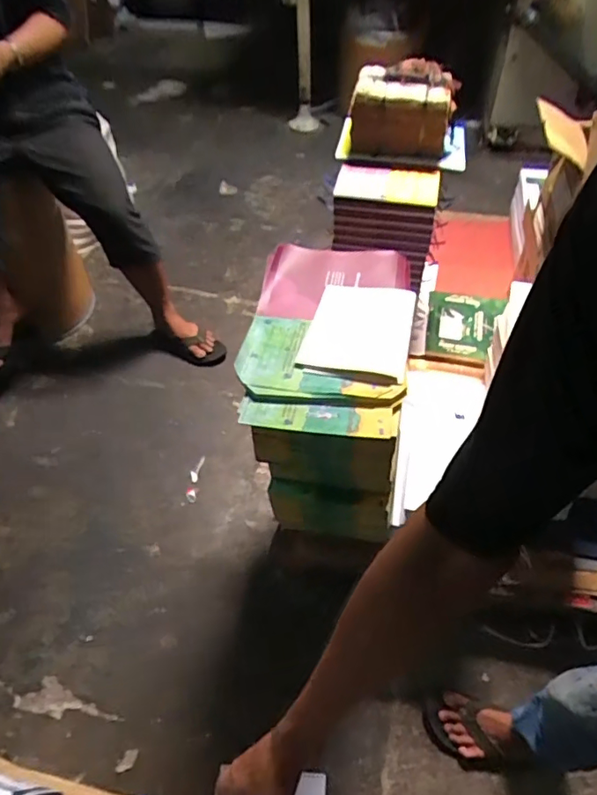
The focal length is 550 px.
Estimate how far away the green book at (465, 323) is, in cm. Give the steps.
Endpoints: (428, 300), (505, 308)
Actual size ≈ 23.2 cm
Size in the image = sqrt((505 - 428)^2 + (308 - 300)^2) = 77 px
Distance = focal length * actual size / size in the image = 550 * 23.2 / 77 = 165.7 cm
